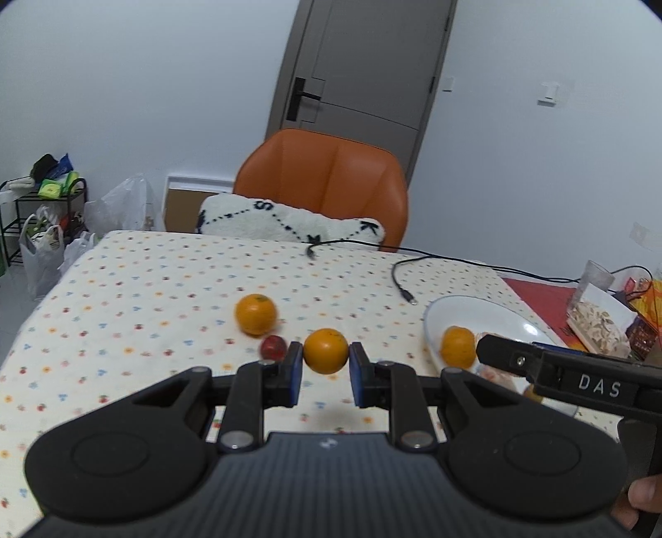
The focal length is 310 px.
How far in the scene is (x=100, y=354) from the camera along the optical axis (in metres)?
0.20

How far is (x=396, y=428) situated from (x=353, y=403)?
0.581 ft

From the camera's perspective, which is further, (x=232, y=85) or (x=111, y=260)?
(x=232, y=85)

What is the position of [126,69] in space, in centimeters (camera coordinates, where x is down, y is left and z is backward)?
(-104.7, 101.8, -103.8)

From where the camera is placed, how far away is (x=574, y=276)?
2.495 feet

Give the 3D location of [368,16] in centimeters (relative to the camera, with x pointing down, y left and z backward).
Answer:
(-137.8, -21.6, -118.5)

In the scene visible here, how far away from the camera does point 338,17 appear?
116.5 cm

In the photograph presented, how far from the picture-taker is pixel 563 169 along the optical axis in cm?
78.7

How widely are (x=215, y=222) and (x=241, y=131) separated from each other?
3.088 ft

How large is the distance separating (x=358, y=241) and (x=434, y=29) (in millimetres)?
1556

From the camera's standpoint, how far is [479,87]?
3.777 ft

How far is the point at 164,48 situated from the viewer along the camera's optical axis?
104.8 cm

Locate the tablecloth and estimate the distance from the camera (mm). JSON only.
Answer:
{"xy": [137, 306], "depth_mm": 260}

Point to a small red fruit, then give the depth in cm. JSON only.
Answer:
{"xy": [273, 348], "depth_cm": 24.1}

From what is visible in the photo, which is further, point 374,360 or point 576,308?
point 576,308

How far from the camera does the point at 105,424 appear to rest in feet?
0.17

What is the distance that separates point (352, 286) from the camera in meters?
0.40

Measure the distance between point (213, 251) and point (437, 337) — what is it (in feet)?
0.98

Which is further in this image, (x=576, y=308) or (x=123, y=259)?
(x=576, y=308)

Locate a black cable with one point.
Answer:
(406, 294)
